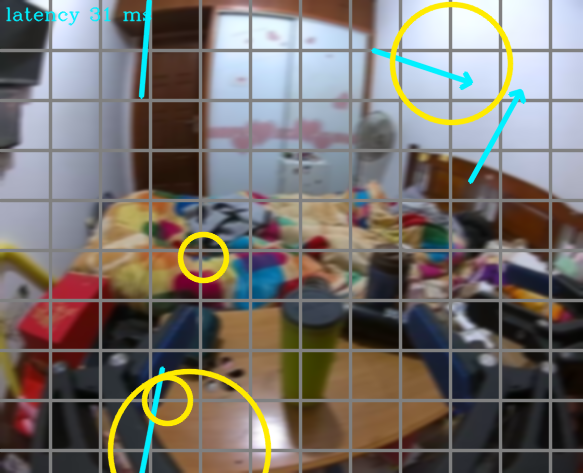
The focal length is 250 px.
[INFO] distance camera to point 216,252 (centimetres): 85.1
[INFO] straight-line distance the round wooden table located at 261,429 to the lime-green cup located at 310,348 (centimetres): 15.9
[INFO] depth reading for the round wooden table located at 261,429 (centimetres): 26.5
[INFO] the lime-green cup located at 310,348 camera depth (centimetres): 23.7
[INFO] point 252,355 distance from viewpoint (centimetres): 39.3
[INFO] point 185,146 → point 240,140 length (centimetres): 81.5
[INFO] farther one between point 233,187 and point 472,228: point 233,187
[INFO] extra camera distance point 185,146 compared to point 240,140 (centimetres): 37.2
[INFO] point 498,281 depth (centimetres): 74.9
